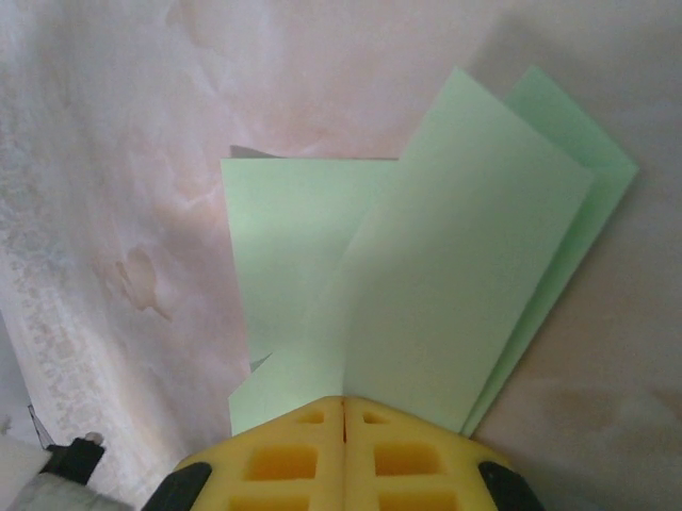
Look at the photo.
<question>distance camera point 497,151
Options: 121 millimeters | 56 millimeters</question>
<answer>56 millimeters</answer>
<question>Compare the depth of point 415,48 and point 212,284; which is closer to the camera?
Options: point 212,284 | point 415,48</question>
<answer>point 415,48</answer>
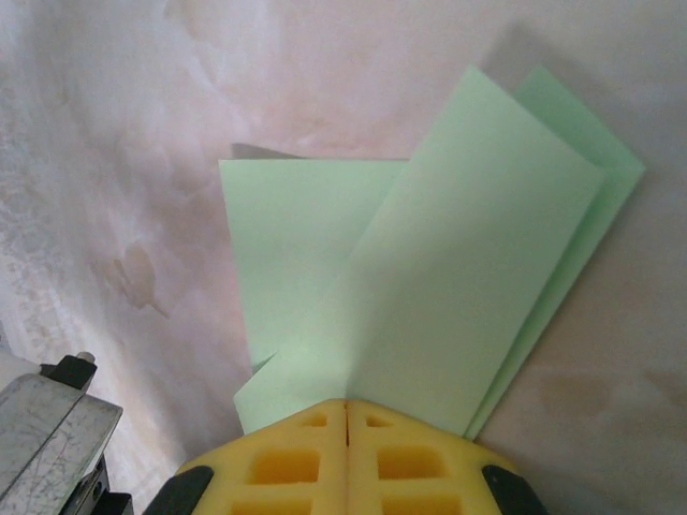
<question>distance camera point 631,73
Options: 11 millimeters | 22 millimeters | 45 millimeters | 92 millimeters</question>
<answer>45 millimeters</answer>
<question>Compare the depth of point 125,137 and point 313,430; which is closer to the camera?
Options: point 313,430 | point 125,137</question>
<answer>point 313,430</answer>
